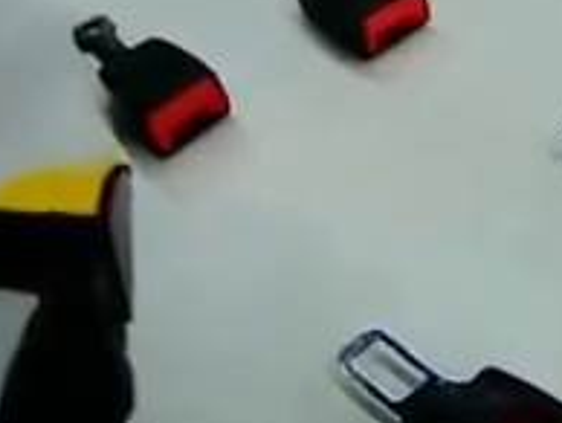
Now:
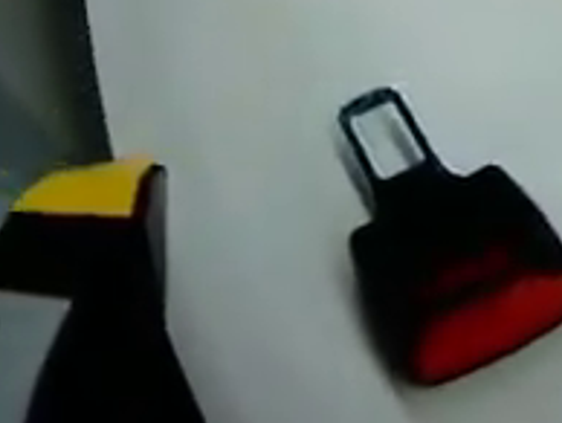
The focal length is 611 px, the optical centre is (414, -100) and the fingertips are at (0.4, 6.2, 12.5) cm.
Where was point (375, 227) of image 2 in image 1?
out of view
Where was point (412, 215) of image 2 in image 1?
[438, 422]
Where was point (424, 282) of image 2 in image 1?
out of view
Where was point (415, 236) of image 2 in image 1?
out of view
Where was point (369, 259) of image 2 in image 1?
out of view
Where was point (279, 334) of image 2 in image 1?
out of view
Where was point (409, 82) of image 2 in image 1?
[386, 320]
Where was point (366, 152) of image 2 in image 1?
[374, 385]
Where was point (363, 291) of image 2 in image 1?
out of view
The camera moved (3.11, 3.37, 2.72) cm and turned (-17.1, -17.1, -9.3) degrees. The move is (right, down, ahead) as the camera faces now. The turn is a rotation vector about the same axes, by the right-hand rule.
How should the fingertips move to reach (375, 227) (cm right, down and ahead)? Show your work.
Match in image 1: out of view, so can't triangulate
Estimated depth ≈ 13.8 cm
Right of the camera ≈ -1.0 cm
Down from the camera ≈ 8.2 cm
Offset = (right, down, depth) - fingertips = (-1.0, 8.2, 13.8) - (0.4, 6.2, 12.5) = (-1.4, 2.0, 1.3) cm
Between the fingers? no
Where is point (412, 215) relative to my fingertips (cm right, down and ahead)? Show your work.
Match in image 1: (438, 422)
Lens distortion: too large to triangulate
Estimated depth ≈ 13.7 cm
Right of the camera ≈ 0.0 cm
Down from the camera ≈ 7.8 cm
Offset = (right, down, depth) - fingertips = (0.0, 7.8, 13.7) - (0.4, 6.2, 12.5) = (-0.4, 1.6, 1.2) cm
Between the fingers? maybe
